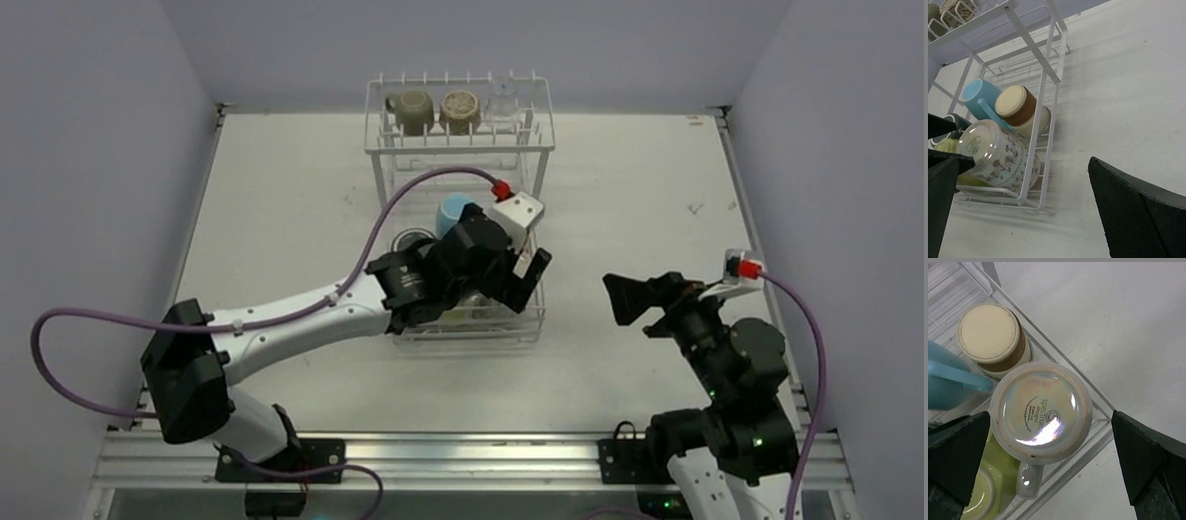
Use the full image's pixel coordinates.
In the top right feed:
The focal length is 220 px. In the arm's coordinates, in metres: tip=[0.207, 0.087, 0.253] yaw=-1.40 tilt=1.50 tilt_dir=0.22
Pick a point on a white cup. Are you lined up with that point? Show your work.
White cup: pixel (1003, 156)
Spot straight below the gripper: (1119, 219)
Gap right in the picture ≈ -0.104 m
Gap up in the picture ≈ 0.069 m
Picture right, in the arm's axes = (cos(yaw), sin(yaw)) = (cos(-1.40), sin(-1.40)) = (0.170, -0.985)
Picture up, in the arm's axes = (-sin(yaw), cos(yaw)) = (0.985, 0.170)
Move = gap right · picture right + gap up · picture up = -0.104 · (0.170, -0.985) + 0.069 · (0.985, 0.170) = (0.050, 0.114) m
Target = tip + move = (0.207, 0.087) + (0.050, 0.114) = (0.257, 0.201) m
Length of the move = √(0.050² + 0.114²) = 0.124 m
Lined up (within 0.02 m)? 0.124 ≥ 0.02, so no
